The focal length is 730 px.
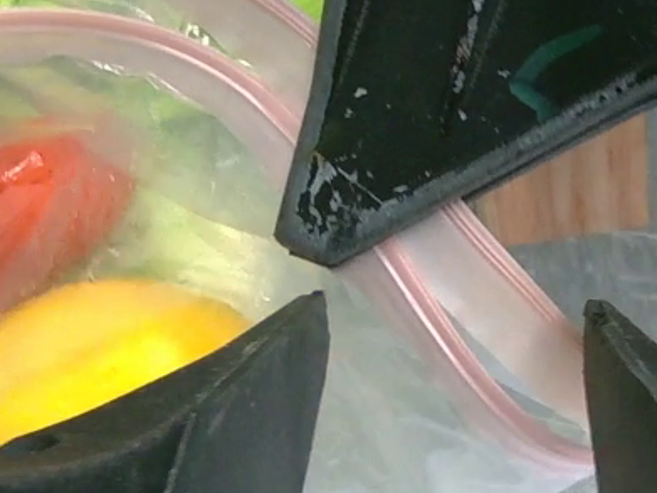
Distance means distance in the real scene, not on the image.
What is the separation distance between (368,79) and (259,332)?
46mm

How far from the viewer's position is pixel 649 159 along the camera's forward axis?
2.191 ft

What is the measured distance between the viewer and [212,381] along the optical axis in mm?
104

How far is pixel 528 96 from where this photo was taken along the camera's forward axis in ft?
0.365

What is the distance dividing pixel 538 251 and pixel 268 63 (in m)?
0.491

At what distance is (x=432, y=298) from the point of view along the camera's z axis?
0.438 ft

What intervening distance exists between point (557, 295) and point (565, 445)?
50.0 centimetres

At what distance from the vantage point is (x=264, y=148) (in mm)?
150

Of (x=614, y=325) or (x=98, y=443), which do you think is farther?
(x=614, y=325)

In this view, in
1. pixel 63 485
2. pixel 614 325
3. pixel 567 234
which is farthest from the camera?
pixel 567 234

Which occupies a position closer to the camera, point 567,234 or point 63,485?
point 63,485

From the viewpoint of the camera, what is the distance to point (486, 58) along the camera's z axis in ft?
0.372

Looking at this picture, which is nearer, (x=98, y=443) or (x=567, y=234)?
(x=98, y=443)

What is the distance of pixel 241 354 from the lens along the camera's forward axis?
0.115m

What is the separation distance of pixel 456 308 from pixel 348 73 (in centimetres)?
4.6

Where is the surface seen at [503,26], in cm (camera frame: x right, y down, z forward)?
(2.7, -3.5, 11.1)

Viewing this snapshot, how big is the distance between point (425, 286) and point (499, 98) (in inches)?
1.50

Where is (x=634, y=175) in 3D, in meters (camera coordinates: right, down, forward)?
(0.290, -0.067, 0.653)

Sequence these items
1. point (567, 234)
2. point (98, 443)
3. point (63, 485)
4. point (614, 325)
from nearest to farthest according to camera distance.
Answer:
point (63, 485), point (98, 443), point (614, 325), point (567, 234)

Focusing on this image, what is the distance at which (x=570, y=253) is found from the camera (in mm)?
622

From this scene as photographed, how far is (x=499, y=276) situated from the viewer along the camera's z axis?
130 mm

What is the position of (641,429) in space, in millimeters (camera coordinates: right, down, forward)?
(41, 24, 90)

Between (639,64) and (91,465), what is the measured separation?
87 millimetres
